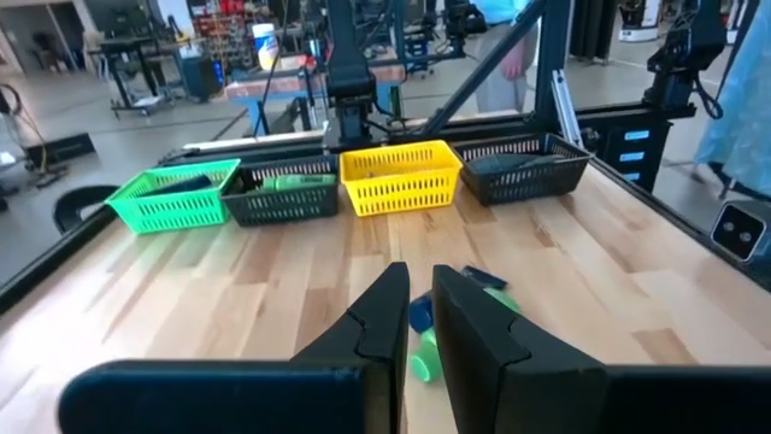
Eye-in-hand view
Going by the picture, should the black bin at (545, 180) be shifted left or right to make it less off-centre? left
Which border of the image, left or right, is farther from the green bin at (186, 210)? right
